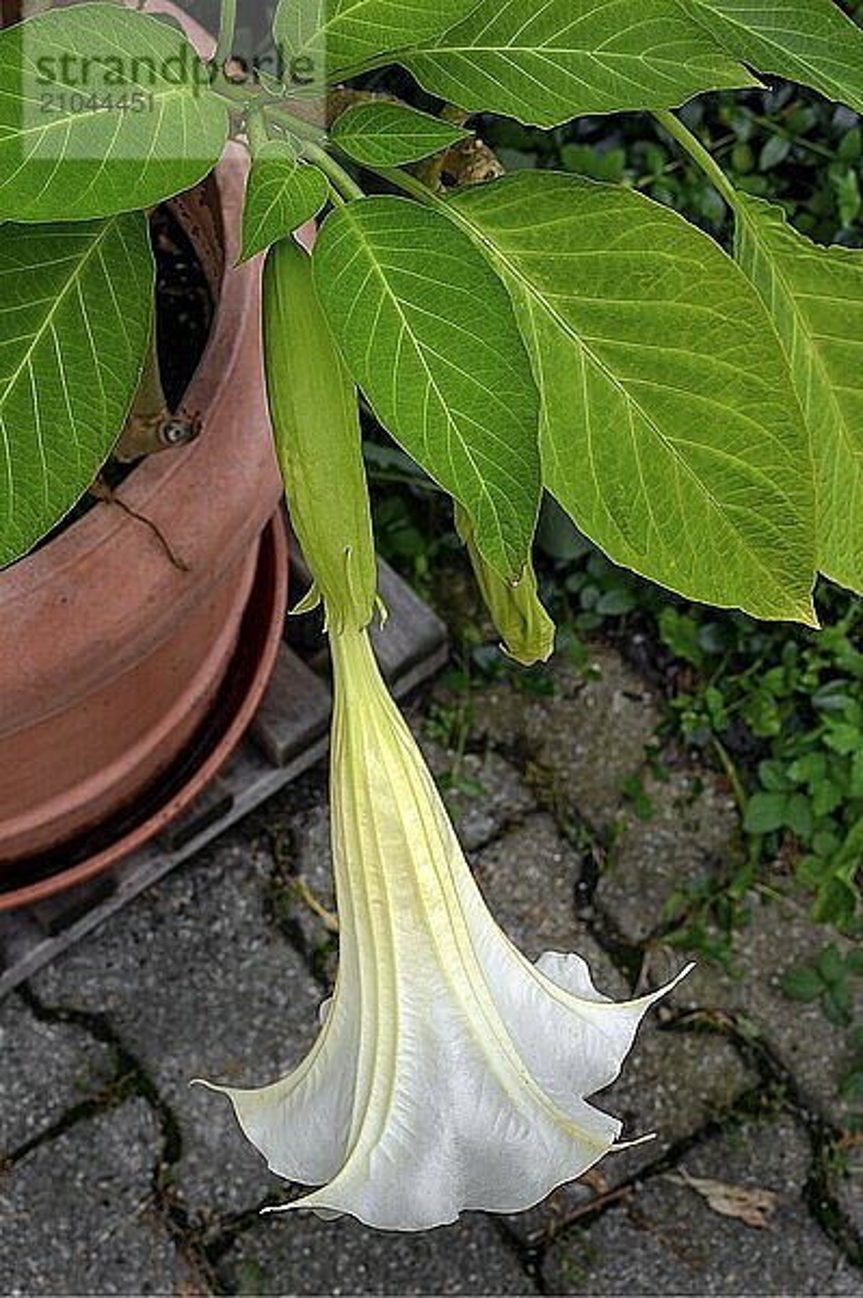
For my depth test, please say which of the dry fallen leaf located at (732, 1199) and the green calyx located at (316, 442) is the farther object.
the dry fallen leaf
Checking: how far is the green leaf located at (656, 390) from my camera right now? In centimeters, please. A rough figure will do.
74 cm
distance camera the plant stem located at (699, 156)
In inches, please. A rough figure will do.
32 in
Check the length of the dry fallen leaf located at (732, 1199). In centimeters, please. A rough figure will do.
5 cm
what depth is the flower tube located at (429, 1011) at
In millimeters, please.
767 mm
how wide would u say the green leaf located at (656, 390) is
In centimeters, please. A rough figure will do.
7 cm
